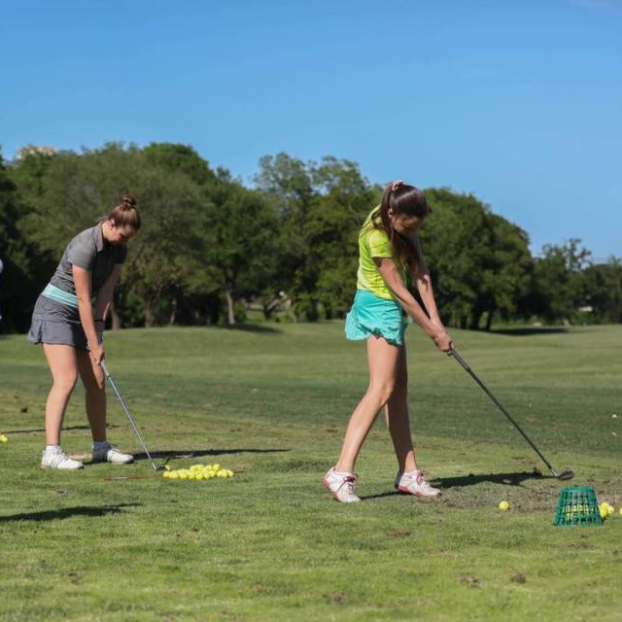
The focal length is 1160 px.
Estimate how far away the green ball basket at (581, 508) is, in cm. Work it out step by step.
Edge pixels: (554, 520), (603, 520)
Actual size ≈ 31.5 cm
Size in pixels = 603 − 554 = 49 px
Depth = focal length × actual size / size in pixels = 1160 × 31.5 / 49 = 745.7 cm
